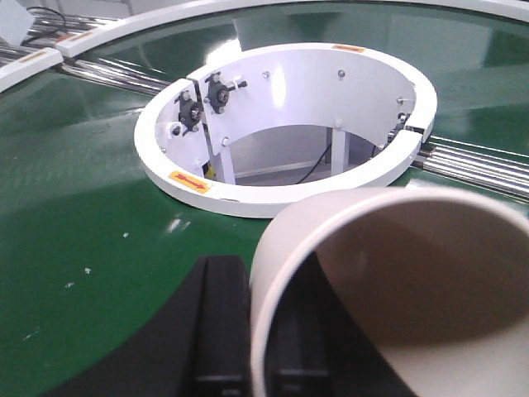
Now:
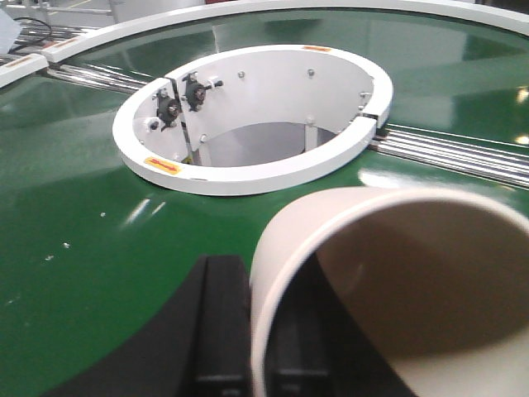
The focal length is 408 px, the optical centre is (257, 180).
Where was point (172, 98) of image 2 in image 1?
[194, 100]
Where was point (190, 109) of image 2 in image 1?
[212, 112]
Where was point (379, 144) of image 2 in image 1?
[425, 161]
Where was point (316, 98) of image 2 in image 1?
[345, 100]
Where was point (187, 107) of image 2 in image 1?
[209, 110]
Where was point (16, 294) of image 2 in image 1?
[34, 329]
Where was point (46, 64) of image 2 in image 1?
[61, 60]
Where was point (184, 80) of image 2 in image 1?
[207, 81]
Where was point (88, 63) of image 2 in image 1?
[104, 58]
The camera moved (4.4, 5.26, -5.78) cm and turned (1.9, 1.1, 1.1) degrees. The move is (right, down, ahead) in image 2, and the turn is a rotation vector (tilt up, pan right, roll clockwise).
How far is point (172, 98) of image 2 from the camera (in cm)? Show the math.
Match in image 1: (194, 100)
Lens distortion: small
With the camera's turn undone = (194, 100) rotated by (-1.9, -1.1, -1.1) degrees = (185, 115)
Disparity in y = 115 - 98 = 17 px
Pixels from centre = 115 - 180 = -65 px
Depth = (focal length * move down - pixels from centre * move ahead) / disparity = (408 * 5.26 - (-65) * (-5.78)) / 17 = (2146.08 - 375.7) / 17 = 1770.38 / 17 = 104.1 cm
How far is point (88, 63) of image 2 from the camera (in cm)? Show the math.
Match in image 1: (104, 58)
Lens distortion: small
With the camera's turn undone = (104, 58) rotated by (-1.9, -1.1, -1.1) degrees = (94, 75)
Disparity in y = 75 - 63 = 12 px
Pixels from centre = 75 - 180 = -105 px
Depth = (focal length * move down - pixels from centre * move ahead) / disparity = (408 * 5.26 - (-105) * (-5.78)) / 12 = (2146.08 - 606.9) / 12 = 1539.18 / 12 = 128.3 cm
